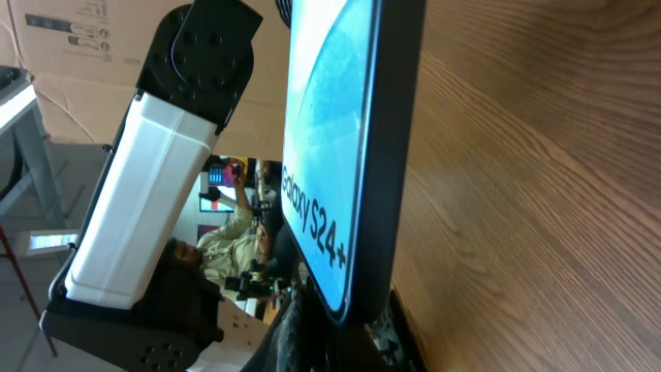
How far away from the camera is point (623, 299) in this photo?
0.853ft

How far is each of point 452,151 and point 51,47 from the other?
2.499ft

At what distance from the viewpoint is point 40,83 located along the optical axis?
0.666 metres

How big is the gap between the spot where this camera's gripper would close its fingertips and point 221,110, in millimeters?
169

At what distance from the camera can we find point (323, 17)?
80 mm

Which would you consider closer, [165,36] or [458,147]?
[165,36]

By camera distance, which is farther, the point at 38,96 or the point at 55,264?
the point at 55,264

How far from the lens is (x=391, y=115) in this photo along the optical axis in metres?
0.051

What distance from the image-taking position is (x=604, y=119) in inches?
11.07

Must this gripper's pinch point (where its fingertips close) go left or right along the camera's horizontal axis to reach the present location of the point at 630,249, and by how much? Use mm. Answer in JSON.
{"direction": "right", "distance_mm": 234}

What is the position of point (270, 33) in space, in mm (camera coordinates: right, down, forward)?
(-127, -331, 733)

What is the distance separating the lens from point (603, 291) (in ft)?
0.897

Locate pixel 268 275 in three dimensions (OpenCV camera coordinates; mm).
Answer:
(-358, 542, 2002)

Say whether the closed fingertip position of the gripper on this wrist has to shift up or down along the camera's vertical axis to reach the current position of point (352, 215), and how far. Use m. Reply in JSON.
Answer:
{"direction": "up", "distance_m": 0.030}

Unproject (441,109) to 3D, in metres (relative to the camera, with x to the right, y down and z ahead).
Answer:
(0.172, -0.114, 0.508)

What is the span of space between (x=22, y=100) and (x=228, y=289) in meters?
2.911

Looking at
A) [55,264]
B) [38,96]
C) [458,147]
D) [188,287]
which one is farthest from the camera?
[55,264]

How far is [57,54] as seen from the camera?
0.648 m

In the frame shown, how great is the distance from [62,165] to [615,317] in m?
4.851

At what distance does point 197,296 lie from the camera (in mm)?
341

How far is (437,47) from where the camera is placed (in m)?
0.528

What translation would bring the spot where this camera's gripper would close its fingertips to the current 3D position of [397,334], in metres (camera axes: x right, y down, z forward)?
(0.112, 0.207, 0.446)

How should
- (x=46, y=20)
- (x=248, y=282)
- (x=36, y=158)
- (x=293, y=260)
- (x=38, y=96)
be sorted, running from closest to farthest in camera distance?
1. (x=46, y=20)
2. (x=38, y=96)
3. (x=248, y=282)
4. (x=293, y=260)
5. (x=36, y=158)

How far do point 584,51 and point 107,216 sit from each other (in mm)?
420

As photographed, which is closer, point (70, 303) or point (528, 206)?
point (70, 303)

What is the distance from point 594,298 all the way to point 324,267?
0.319 m

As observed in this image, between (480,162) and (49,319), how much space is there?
0.454 meters
